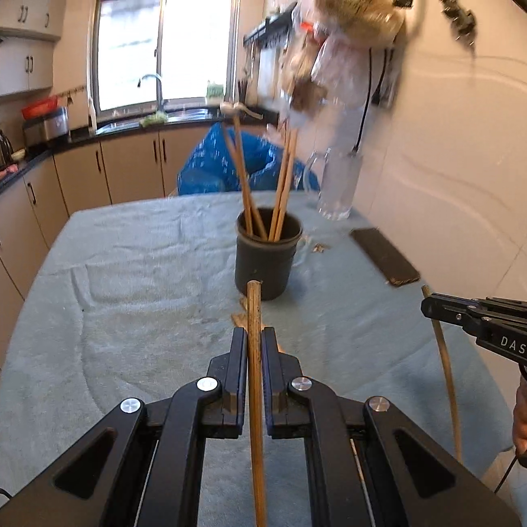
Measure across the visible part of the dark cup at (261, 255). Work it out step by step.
Actual size ≈ 7.0 cm
Opposite edges: (236, 254), (293, 257)
Size in the image = √((293 - 236)² + (257 - 254)²) = 57 px
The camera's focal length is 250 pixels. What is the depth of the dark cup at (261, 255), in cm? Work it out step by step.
Distance from the camera = focal length × actual size / size in the image = 250 × 7.0 / 57 = 30.7 cm
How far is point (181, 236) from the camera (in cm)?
43.8
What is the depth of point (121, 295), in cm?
32.1
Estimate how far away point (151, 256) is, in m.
0.391
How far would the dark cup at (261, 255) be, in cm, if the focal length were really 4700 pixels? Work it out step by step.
Distance from the camera = focal length × actual size / size in the image = 4700 × 7.0 / 57 = 577.2 cm
